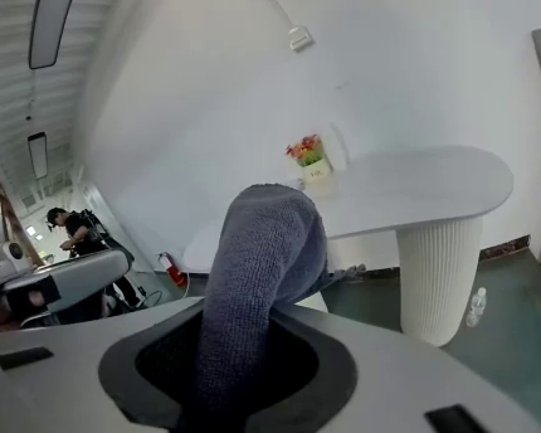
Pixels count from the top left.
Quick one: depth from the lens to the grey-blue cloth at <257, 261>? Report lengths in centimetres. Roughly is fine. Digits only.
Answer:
9
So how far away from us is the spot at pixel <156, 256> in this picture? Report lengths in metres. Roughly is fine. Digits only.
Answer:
2.24
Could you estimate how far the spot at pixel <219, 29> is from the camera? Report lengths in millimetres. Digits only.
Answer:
670
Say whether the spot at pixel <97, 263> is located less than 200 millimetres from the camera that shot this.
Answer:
Yep
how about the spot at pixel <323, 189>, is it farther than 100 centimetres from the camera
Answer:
Nope
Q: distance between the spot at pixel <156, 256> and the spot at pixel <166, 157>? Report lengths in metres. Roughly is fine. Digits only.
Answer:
1.59
